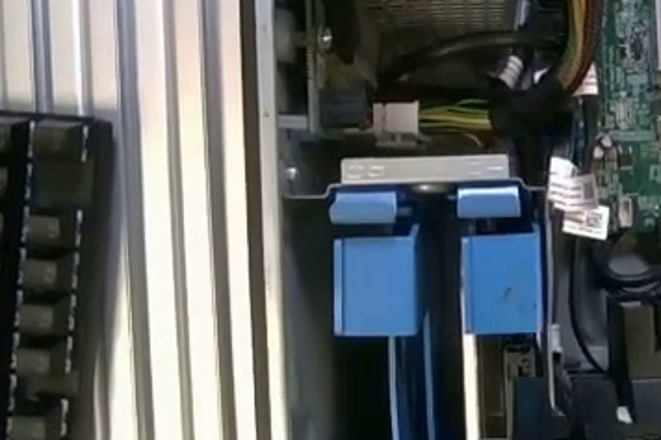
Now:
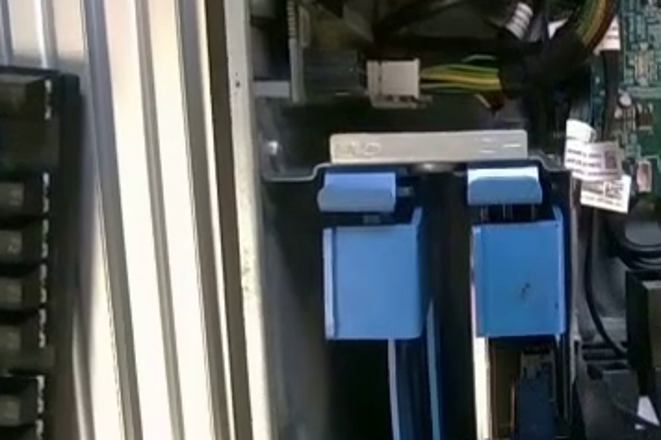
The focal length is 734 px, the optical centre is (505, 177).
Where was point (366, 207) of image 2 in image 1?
[371, 219]
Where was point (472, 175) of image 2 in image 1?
[461, 192]
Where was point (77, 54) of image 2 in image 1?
[110, 104]
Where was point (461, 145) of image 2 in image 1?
[452, 168]
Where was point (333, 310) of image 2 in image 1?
[341, 310]
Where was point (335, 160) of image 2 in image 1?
[344, 181]
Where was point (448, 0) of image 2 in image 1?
[444, 50]
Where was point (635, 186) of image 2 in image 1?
[617, 220]
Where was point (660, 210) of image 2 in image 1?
[641, 245]
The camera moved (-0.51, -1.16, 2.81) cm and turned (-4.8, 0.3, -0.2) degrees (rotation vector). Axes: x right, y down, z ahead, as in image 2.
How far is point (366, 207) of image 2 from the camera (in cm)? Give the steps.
Same point in image 1: (371, 219)
Lens distortion: small
Without the rotation = (371, 219) rotated by (4.8, -0.3, 0.2) degrees = (367, 157)
Disparity in y = 157 − 207 = -50 px
Pixels from centre = 157 − 177 = -20 px
Depth = (focal length × move down − pixels from centre × move ahead) / disparity = (734 × (-1.16) − (-20) × 2.81) / (-50) = (-851.44 − (-56.2)) / (-50) = -795.24 / (-50) = 15.9 cm
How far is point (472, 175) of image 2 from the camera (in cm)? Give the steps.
Same point in image 1: (461, 192)
Lens distortion: small
Without the rotation = (461, 192) rotated by (4.8, -0.3, 0.2) degrees = (457, 130)
Disparity in y = 130 − 175 = -45 px
Pixels from centre = 130 − 177 = -47 px
Depth = (focal length × move down − pixels from centre × move ahead) / disparity = (734 × (-1.16) − (-47) × 2.81) / (-45) = (-851.44 − (-132.07)) / (-45) = -719.37 / (-45) = 16.0 cm
